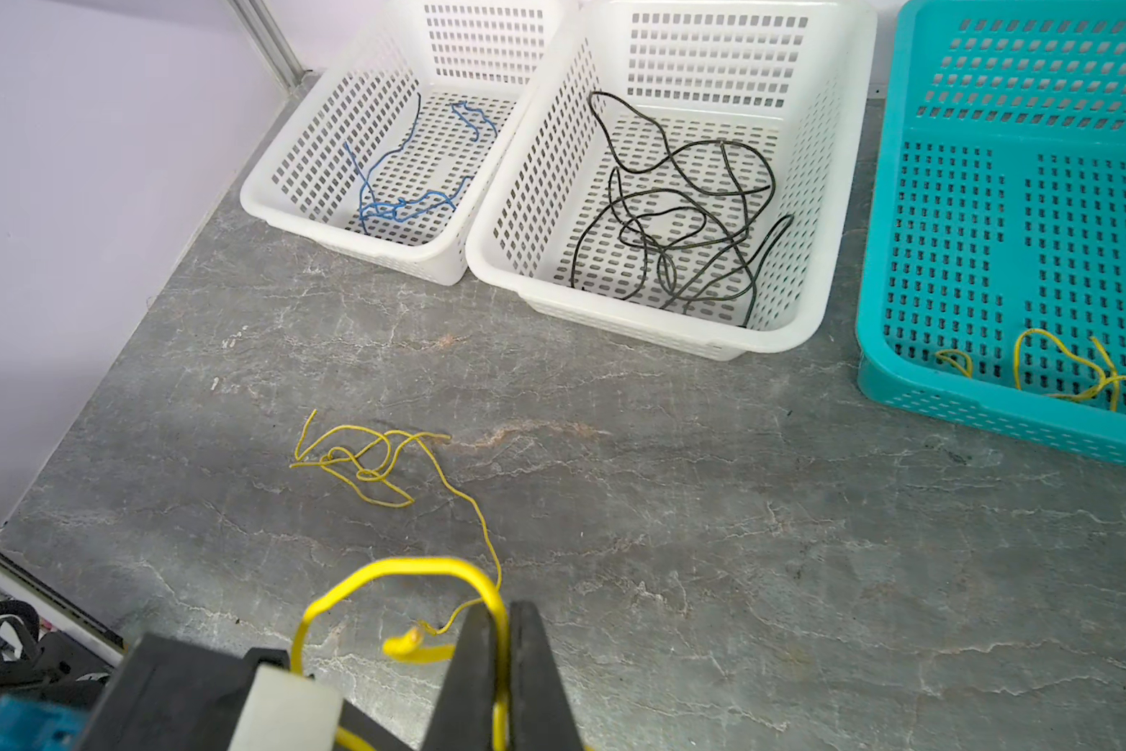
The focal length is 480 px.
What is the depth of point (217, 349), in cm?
56.5
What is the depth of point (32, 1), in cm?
51.5
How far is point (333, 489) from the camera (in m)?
0.456
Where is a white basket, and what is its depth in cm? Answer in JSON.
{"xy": [747, 66], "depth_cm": 49.0}
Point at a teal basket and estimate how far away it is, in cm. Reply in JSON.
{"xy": [1026, 216], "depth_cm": 40.9}
